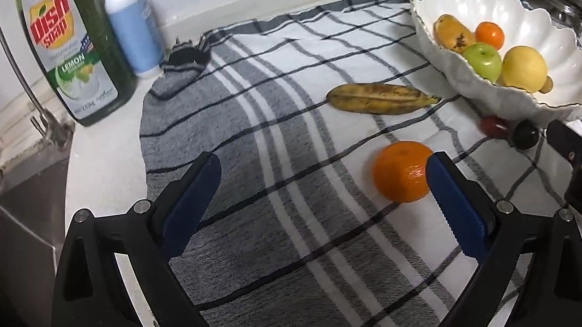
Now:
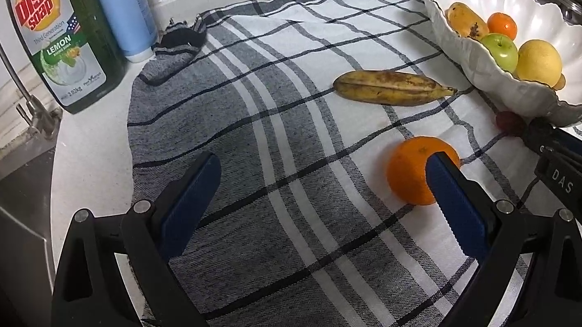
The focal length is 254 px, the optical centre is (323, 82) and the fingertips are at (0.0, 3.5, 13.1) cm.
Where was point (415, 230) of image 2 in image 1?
[401, 226]
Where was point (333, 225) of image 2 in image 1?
[326, 221]
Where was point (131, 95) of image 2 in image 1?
[142, 109]
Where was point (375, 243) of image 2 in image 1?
[364, 237]
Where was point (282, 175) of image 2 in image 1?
[280, 178]
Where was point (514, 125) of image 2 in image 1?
[499, 129]
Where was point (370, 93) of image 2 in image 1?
[359, 103]
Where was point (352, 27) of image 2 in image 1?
[345, 42]
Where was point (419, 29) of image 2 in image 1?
[409, 42]
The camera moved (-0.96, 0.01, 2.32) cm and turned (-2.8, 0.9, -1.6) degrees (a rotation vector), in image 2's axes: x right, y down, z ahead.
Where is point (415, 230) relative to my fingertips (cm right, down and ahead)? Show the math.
Match in image 1: (401, 226)
Lens distortion: too large to triangulate
Depth: about 13.4 cm
Right of the camera: about 5.9 cm
Down from the camera: about 9.5 cm
From the fingertips = (right, down, depth) - fingertips = (5.9, 9.5, 13.4) - (0.0, 3.5, 13.1) = (5.9, 6.0, 0.3) cm
Is that point where the fingertips would close? no
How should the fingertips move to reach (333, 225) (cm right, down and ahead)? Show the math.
Match in image 1: (326, 221)
Lens distortion: noticeable, but triangulation still works here
Without the rotation = (326, 221) rotated by (2.8, -0.9, 1.6) degrees = (318, 205)
Shift in y = 205 - 225 = -20 px
Pixels from centre = 205 - 82 = 123 px
Depth = (focal length * move down - pixels from centre * move ahead) / shift = (254 * 0.01 - 123 * 2.32) / (-20) = (2.54 - 285.36) / (-20) = -282.82 / (-20) = 14.1 cm
Right of the camera: about 0.7 cm
Down from the camera: about 9.0 cm
From the fingertips = (right, down, depth) - fingertips = (0.7, 9.0, 14.1) - (0.0, 3.5, 13.1) = (0.7, 5.5, 1.0) cm
Is that point where the fingertips would close? no
